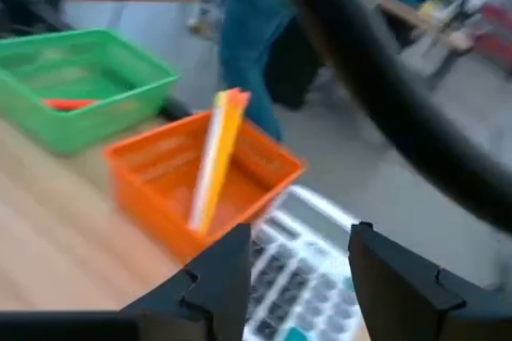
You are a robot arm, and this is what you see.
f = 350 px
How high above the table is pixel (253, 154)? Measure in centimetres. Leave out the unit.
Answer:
4.3
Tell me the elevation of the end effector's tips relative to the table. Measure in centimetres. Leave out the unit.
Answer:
17.4
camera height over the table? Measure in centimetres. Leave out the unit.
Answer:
24.5
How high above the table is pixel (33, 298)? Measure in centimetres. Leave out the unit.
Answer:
0.0
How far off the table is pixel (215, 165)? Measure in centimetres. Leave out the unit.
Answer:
4.7
